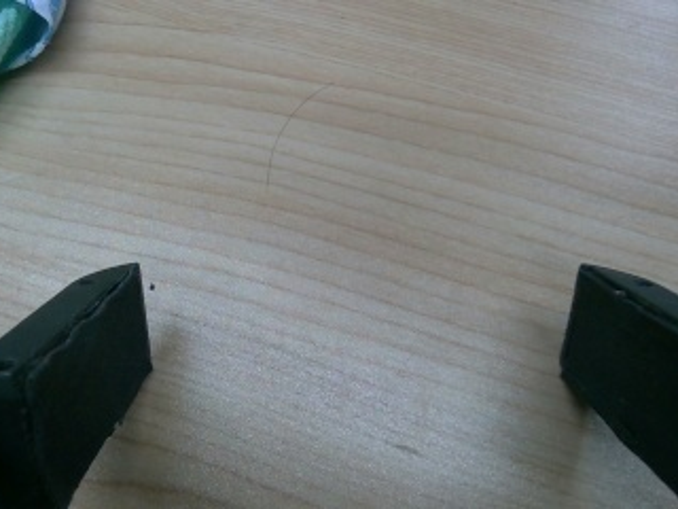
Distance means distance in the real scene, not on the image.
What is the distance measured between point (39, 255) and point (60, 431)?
0.062 meters

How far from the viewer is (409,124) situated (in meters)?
0.128

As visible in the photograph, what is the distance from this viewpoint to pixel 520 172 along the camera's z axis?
0.400 feet

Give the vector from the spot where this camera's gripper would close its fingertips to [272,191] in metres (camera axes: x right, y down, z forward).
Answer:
(-0.020, -0.024, 0.003)

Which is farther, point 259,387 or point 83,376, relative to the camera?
point 259,387

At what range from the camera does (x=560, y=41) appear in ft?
0.480

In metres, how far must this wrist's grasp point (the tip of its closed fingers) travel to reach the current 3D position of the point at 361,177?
0.029

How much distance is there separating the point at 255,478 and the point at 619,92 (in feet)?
0.463

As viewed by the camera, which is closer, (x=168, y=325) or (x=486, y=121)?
(x=168, y=325)

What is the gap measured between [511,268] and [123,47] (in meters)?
0.129

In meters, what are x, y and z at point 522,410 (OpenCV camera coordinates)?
(0.037, 0.031, 0.094)

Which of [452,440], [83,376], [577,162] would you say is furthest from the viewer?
[577,162]

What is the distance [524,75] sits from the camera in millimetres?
139

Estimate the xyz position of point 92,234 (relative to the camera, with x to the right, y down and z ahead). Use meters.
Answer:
(-0.060, -0.005, 0.108)

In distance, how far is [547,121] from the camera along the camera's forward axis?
13.1cm

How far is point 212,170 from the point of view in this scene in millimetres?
118

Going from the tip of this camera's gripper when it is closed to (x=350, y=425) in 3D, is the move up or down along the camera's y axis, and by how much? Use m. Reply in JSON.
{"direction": "down", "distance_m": 0.025}

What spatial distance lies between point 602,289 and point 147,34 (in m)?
0.143

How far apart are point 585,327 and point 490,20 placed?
0.364ft

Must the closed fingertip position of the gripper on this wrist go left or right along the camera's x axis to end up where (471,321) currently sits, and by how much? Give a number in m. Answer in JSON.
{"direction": "right", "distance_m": 0.026}

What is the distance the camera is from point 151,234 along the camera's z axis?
0.109 m

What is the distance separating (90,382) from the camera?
0.066 m

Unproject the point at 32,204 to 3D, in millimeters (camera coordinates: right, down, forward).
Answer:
(-77, -13, 111)

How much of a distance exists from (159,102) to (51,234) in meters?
0.047

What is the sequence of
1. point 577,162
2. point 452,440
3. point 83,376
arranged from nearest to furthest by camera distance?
point 83,376 → point 452,440 → point 577,162

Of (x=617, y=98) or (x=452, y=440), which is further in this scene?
(x=617, y=98)

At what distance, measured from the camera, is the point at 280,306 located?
102 millimetres
